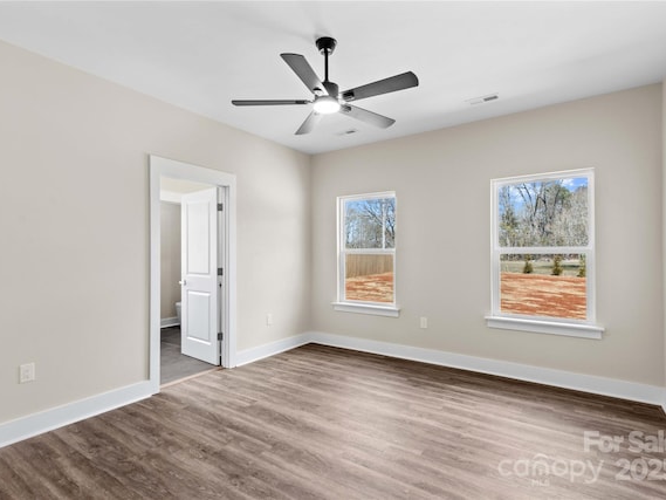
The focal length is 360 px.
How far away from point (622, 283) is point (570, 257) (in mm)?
460

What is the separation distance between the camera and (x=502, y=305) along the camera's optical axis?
12.8 feet

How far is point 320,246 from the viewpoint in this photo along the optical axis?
531 cm

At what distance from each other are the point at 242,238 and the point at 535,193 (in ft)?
10.7

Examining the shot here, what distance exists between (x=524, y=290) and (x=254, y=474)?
3104 mm

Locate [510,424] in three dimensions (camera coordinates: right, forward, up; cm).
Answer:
(135, 275, -132)

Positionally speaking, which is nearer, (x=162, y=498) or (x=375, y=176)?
(x=162, y=498)

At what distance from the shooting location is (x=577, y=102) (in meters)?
3.45

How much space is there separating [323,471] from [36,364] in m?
2.21

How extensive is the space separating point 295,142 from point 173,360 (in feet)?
10.3

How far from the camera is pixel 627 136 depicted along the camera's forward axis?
10.6 ft

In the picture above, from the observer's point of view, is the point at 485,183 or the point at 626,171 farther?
the point at 485,183

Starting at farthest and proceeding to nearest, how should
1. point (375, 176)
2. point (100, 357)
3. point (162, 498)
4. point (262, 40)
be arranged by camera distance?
point (375, 176), point (100, 357), point (262, 40), point (162, 498)

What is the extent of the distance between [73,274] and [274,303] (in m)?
2.35

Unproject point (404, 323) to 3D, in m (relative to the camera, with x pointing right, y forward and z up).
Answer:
(0.89, 4.50, -0.92)

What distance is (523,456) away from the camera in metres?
2.33

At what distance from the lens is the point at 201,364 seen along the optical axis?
13.8ft

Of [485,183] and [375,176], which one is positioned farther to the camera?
[375,176]

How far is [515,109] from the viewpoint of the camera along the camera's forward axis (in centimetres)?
368

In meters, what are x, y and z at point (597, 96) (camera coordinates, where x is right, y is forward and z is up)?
(2.44, 3.35, 1.42)

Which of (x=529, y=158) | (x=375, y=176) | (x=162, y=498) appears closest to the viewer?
(x=162, y=498)

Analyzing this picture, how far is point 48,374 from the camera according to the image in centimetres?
268

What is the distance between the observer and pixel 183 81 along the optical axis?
3060 millimetres
